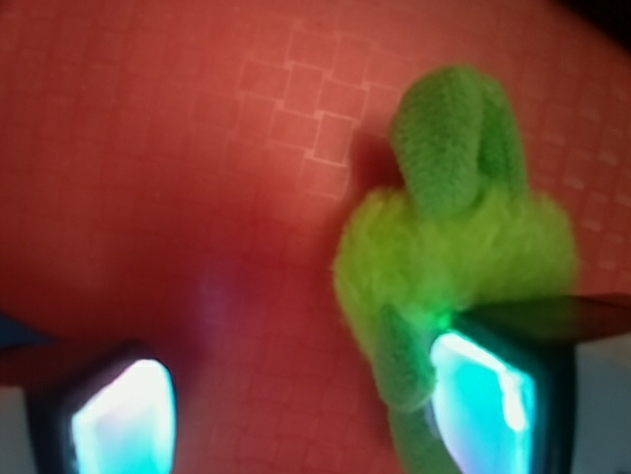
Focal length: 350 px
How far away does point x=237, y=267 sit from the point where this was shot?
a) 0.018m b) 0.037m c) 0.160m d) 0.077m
d
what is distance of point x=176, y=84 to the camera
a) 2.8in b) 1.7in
a
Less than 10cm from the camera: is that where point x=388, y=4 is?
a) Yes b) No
a
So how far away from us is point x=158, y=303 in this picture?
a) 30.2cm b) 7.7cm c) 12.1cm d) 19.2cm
b
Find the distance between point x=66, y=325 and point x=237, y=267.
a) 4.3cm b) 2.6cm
a
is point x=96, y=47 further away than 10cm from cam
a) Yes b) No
b
